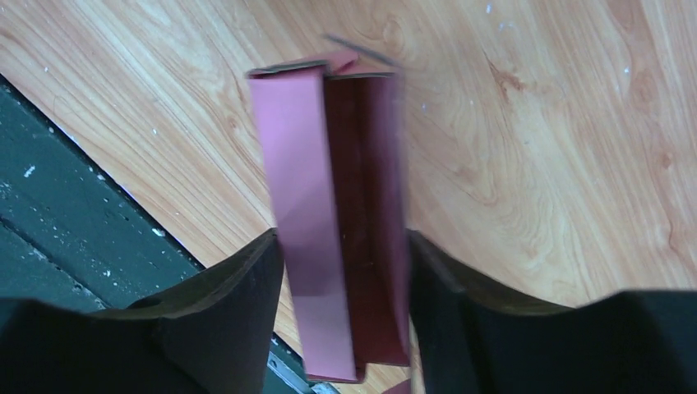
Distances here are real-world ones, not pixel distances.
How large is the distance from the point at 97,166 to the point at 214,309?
0.163m

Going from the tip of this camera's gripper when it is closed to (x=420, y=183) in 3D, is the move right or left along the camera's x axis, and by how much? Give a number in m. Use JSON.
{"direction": "right", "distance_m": 0.049}

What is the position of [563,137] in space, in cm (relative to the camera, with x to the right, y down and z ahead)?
(12.1, -3.2, 19.4)

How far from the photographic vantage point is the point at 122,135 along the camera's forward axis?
0.184 m

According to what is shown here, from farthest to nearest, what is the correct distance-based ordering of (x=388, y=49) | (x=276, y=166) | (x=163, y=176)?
(x=163, y=176) → (x=388, y=49) → (x=276, y=166)

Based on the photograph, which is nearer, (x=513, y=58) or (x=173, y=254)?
(x=513, y=58)

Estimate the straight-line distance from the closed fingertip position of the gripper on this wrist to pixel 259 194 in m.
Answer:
0.069

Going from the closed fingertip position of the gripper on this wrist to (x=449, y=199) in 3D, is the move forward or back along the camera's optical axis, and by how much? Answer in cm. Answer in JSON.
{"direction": "forward", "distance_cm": 5.7}

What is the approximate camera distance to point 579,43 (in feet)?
0.575

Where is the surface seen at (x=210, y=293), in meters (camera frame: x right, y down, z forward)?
(-0.031, 0.022, 0.080)

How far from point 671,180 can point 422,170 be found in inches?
5.93

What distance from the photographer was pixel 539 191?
20.7 centimetres

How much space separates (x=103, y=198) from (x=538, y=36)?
0.246 metres

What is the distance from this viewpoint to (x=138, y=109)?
0.179 metres

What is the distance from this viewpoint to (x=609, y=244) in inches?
8.79

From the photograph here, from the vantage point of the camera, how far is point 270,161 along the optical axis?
0.115 m

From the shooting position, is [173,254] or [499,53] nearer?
[499,53]

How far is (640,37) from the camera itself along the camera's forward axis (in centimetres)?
17.5

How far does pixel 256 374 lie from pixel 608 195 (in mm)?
219

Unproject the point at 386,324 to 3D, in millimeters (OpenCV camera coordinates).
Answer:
(18, 57, 155)

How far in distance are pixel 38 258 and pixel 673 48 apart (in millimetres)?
366

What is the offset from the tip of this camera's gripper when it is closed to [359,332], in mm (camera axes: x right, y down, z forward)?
(12, 42, 4)

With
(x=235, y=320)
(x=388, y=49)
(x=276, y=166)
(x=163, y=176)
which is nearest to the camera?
(x=235, y=320)

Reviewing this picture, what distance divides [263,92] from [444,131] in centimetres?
11.7

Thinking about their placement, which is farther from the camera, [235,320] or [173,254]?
[173,254]

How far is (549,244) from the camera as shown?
0.222 metres

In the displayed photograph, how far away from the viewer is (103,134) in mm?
183
